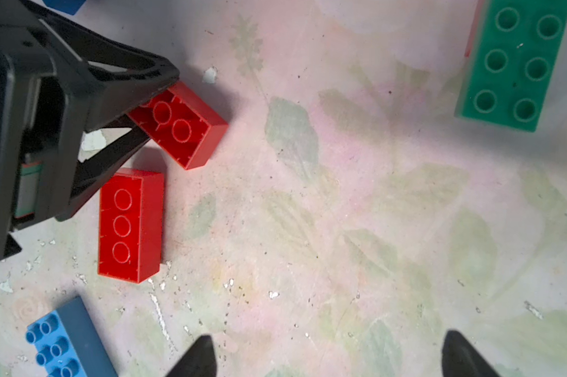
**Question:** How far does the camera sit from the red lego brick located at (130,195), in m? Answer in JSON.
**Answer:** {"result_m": 0.215}

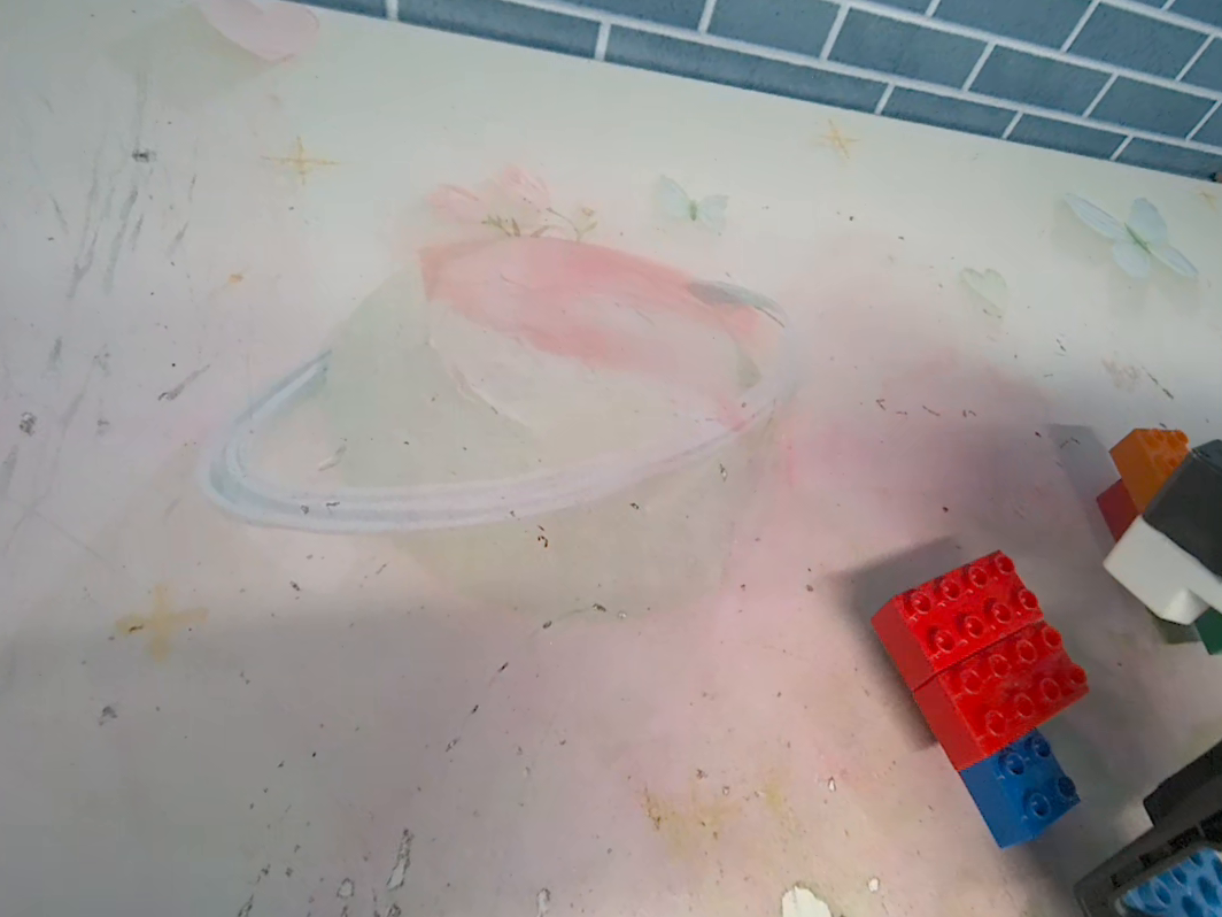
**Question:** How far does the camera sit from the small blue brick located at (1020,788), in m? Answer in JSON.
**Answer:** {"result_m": 0.291}

